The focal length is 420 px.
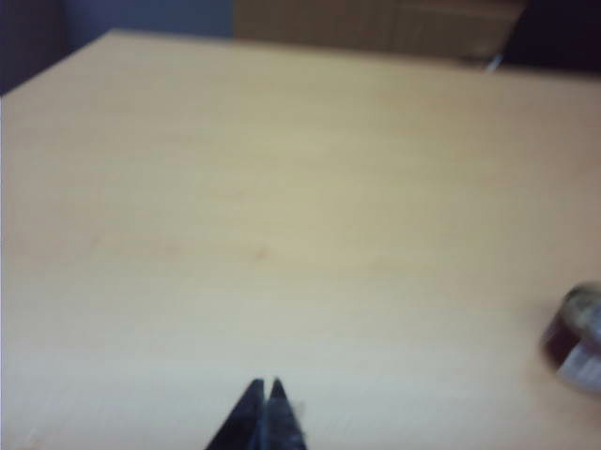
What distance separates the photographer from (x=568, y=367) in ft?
0.865

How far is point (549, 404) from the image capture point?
25.3cm

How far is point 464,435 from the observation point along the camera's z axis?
0.233 m

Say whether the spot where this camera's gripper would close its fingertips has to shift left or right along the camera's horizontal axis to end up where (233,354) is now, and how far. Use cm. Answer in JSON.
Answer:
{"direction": "left", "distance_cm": 3.7}

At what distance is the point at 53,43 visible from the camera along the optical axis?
1.803 m

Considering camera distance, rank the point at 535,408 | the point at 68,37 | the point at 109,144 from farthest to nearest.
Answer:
the point at 68,37, the point at 109,144, the point at 535,408

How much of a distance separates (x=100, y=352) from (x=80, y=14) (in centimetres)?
204.0

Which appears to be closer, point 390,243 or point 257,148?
point 390,243

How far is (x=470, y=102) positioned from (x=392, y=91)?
125 mm

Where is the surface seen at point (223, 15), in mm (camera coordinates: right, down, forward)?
(-359, -897, 1820)

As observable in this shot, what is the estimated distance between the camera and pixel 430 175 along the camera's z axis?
1.557 feet

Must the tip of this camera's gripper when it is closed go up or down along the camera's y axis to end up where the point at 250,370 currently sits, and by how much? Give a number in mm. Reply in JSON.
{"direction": "down", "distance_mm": 48}

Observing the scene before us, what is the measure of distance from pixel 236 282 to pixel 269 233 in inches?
2.53

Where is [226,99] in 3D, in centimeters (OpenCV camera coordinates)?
(-11.7, -18.2, 61.2)

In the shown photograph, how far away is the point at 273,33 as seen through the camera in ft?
4.656

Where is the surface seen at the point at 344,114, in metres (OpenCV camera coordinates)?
(0.051, -0.158, 0.604)

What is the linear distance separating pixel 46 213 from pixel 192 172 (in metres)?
0.134

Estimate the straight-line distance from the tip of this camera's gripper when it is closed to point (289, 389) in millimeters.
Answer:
161

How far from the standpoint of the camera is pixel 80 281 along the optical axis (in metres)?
0.300

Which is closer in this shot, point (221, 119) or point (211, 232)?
point (211, 232)

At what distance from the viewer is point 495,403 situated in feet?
0.821

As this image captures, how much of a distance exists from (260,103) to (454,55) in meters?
1.108

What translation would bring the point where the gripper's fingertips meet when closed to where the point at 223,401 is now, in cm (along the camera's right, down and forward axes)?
(-3.7, 5.9, 14.2)

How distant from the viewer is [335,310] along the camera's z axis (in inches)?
11.74

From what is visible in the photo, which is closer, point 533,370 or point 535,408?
point 535,408

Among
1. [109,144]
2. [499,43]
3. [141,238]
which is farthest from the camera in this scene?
[499,43]

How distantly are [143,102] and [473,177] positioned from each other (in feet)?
1.421
